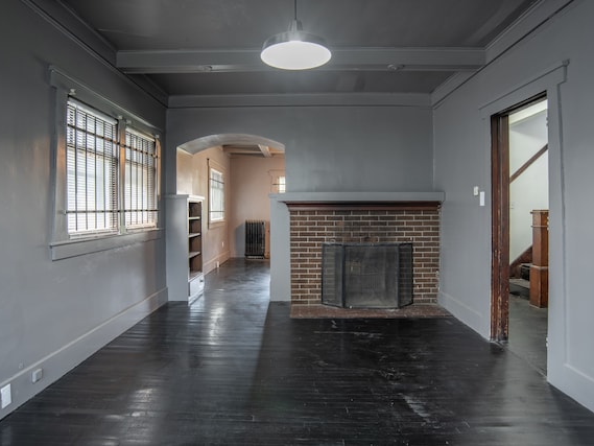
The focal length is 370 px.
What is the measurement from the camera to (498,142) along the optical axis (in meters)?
3.49

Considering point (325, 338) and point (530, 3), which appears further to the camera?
point (325, 338)

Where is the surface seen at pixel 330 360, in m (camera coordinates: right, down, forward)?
(0.28, 1.14, 3.09)

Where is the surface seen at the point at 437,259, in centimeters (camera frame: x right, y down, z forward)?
(183, 47, 485)

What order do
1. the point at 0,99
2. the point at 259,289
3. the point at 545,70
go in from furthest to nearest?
the point at 259,289, the point at 545,70, the point at 0,99

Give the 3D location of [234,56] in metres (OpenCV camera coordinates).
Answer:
(-0.61, -1.61, 3.60)

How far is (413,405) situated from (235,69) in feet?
10.8

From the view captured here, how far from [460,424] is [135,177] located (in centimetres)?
379

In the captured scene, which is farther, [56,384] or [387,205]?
[387,205]

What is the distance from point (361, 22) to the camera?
3.06 meters

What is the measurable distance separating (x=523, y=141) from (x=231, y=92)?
4493mm

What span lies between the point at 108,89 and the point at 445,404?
3.83 meters

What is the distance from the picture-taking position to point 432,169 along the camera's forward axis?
501 cm

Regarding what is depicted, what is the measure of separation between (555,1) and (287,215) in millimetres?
3401

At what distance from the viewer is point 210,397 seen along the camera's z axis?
2482mm

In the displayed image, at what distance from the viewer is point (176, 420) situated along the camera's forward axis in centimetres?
221

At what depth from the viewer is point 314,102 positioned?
4947 millimetres

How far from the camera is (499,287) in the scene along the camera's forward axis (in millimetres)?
3512

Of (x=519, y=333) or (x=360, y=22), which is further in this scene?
(x=519, y=333)

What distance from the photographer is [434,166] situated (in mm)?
4974

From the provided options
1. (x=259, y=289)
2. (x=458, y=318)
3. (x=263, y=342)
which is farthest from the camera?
(x=259, y=289)

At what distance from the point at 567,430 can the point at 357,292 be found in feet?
9.08

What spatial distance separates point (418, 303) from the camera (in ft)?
15.9
